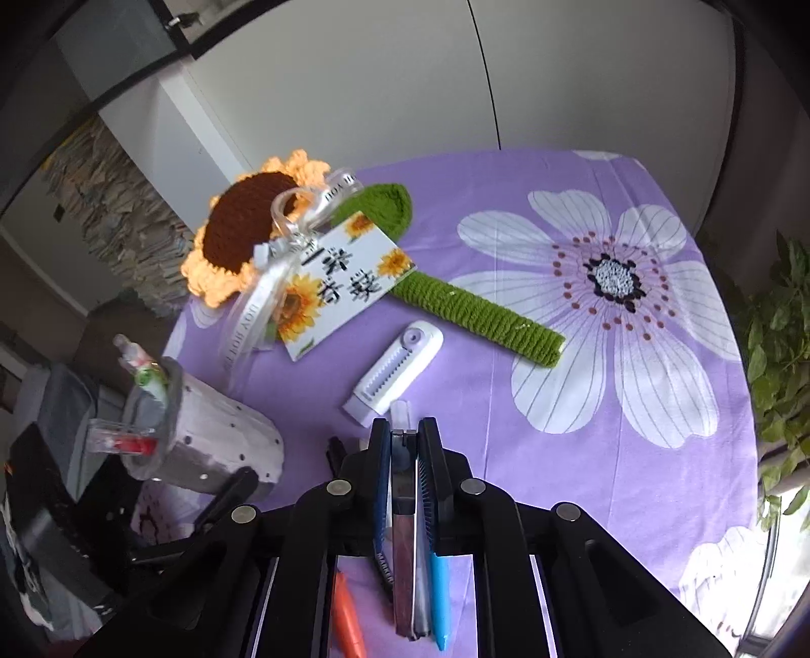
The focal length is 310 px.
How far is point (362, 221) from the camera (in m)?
0.242
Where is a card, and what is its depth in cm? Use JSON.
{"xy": [353, 263], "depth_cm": 22.7}
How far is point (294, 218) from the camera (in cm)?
25.1
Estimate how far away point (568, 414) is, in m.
0.162
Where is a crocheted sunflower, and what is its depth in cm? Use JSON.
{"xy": [217, 270], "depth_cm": 28.0}
